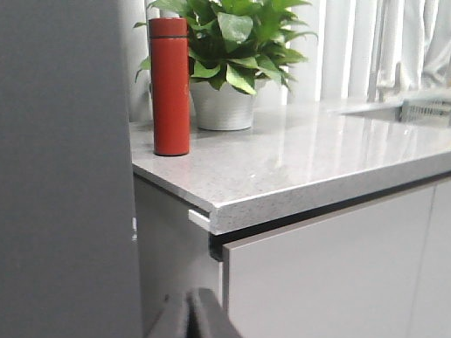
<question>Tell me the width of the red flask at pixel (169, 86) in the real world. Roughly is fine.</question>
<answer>3 in</answer>
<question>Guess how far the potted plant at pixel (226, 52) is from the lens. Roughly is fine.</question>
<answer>37 in</answer>
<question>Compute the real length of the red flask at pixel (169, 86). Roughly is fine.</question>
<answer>10 in</answer>
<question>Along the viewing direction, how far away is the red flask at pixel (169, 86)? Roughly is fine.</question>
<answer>32 in</answer>
